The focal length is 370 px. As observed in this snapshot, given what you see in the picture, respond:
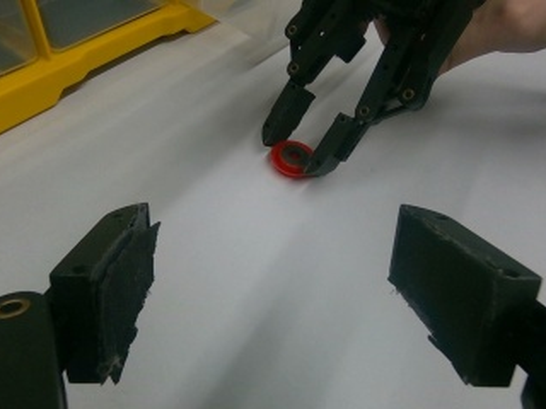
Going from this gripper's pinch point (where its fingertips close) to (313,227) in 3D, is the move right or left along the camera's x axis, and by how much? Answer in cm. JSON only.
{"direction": "right", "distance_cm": 2.2}

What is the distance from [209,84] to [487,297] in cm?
24.9

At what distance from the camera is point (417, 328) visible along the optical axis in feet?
0.603

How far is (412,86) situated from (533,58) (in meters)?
0.288

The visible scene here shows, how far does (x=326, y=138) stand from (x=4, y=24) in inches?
7.80

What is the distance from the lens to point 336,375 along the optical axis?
16.3cm

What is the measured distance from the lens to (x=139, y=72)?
0.273m

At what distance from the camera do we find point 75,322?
6.6 centimetres

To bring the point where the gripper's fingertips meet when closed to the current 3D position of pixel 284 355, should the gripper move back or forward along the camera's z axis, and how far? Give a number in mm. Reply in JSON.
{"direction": "forward", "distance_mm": 50}

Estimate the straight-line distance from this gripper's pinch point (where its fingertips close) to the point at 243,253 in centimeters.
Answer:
8.1

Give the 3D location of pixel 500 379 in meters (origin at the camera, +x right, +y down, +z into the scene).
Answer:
(0.043, 0.033, 0.074)

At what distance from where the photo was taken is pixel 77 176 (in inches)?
8.01

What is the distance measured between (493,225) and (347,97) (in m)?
0.136

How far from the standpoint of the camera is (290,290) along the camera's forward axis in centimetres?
18.4

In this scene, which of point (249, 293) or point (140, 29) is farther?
point (140, 29)

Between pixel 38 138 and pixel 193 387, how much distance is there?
0.175 meters

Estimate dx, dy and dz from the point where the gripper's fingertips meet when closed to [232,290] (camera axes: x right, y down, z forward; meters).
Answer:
(-0.019, 0.034, 0.064)

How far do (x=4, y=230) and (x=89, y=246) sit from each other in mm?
140

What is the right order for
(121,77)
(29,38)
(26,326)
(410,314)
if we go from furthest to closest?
(121,77) → (29,38) → (410,314) → (26,326)

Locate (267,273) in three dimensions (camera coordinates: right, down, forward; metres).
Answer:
(-0.003, 0.035, 0.187)

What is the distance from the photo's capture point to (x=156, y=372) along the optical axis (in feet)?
0.490

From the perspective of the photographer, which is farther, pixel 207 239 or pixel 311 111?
pixel 311 111

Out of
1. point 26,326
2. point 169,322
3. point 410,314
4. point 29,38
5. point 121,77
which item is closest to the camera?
point 26,326

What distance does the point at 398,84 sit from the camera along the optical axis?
19.2 cm

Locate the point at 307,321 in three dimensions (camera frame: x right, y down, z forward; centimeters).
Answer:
(1.6, 5.5, 17.6)

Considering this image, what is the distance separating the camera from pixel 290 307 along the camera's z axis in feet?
0.584

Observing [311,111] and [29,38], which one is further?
[311,111]
